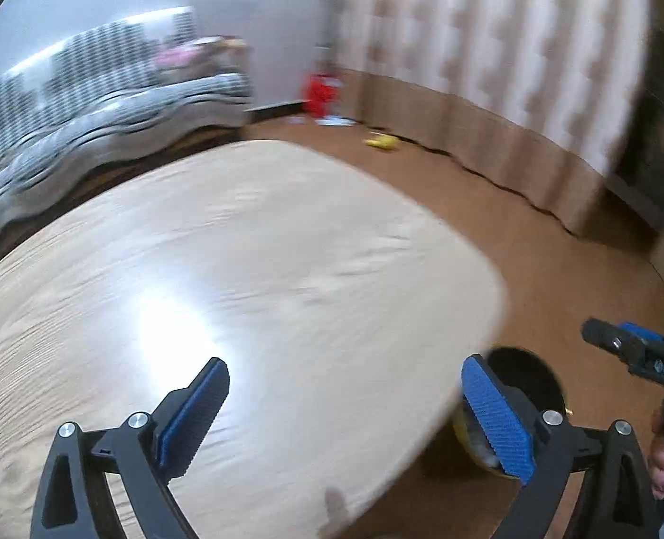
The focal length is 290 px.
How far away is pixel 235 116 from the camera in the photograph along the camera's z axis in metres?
1.011

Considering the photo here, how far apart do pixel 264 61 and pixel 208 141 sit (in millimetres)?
1155

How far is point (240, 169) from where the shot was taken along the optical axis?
410mm

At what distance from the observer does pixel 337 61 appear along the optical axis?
181.7 centimetres

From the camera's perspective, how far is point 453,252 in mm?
309

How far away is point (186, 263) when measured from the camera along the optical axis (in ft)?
0.867

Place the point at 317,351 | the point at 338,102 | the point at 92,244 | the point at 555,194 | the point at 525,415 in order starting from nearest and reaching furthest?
1. the point at 525,415
2. the point at 317,351
3. the point at 92,244
4. the point at 555,194
5. the point at 338,102

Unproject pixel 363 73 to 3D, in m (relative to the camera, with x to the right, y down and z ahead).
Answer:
(0.211, -1.412, 1.737)

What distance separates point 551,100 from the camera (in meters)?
1.015

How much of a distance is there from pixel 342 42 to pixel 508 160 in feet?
4.804

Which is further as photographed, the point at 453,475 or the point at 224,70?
the point at 224,70

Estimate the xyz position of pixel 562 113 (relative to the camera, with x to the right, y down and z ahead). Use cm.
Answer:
(120.5, -84.1, 100.3)

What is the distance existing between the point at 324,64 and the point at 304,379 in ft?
8.251

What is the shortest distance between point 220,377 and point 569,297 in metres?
1.287

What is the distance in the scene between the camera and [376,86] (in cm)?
173.9

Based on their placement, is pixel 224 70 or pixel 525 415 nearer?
pixel 525 415

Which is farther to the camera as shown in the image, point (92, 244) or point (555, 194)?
point (555, 194)

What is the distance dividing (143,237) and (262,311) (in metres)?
0.188

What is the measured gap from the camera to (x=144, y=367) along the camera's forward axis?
18.4 centimetres

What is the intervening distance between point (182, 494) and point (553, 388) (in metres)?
0.577

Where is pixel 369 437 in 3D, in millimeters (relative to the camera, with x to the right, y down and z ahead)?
(24, 110, 167)

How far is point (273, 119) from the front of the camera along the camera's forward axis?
78.79 inches

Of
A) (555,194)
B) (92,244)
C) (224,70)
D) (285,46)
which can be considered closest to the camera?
(92,244)
